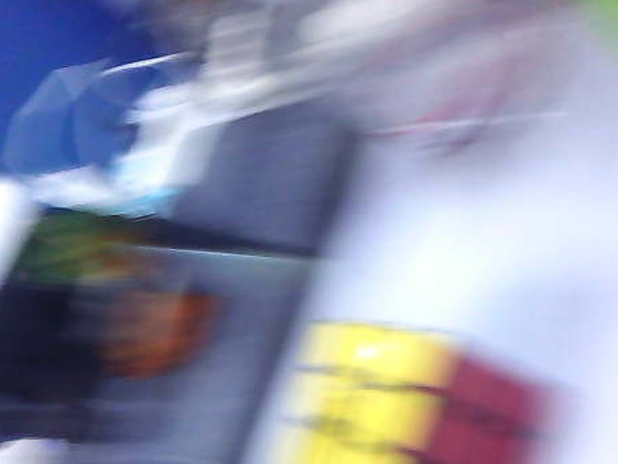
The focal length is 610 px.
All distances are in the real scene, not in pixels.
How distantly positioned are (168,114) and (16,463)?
54.5cm

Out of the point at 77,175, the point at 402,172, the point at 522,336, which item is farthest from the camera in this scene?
the point at 77,175

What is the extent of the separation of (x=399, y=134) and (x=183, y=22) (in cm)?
39.8

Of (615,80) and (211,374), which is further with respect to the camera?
(211,374)

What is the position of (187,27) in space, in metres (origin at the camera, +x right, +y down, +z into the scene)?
(-0.120, -0.201, 0.615)

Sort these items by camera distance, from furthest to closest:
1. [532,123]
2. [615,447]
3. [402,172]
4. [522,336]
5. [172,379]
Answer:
[172,379] → [402,172] → [532,123] → [522,336] → [615,447]

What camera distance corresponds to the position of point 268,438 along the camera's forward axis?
0.33m

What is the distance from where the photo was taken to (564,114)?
26.5cm

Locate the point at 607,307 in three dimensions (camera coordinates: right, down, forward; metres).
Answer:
(0.100, 0.026, 0.212)

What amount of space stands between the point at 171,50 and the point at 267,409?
43.5cm

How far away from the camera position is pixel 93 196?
746 millimetres

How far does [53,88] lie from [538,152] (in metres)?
0.67

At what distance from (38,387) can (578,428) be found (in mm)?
205

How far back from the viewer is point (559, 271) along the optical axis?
0.767 ft

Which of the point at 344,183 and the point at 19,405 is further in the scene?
the point at 344,183

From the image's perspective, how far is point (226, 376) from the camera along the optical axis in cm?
35.2

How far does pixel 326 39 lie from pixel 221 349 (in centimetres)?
20.7

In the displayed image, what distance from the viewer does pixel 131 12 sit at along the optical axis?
618 millimetres

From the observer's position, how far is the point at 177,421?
375 millimetres

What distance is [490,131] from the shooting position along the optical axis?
0.948ft

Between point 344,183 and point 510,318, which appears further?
point 344,183

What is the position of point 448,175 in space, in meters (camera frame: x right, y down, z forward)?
(0.068, -0.027, 0.306)

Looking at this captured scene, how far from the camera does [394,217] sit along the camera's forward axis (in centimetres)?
32.6
